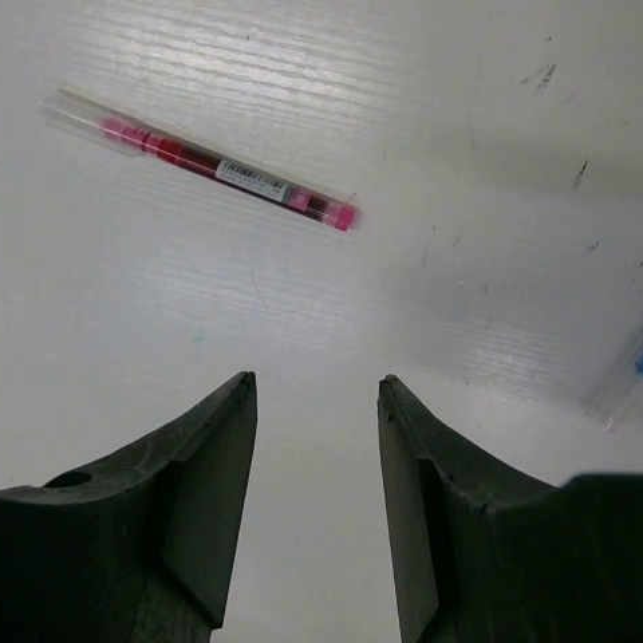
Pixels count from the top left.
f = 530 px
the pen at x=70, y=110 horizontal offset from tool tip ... left by 11.0 cm
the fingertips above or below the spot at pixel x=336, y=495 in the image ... above
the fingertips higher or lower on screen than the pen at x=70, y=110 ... lower
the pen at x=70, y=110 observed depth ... 22.6 cm
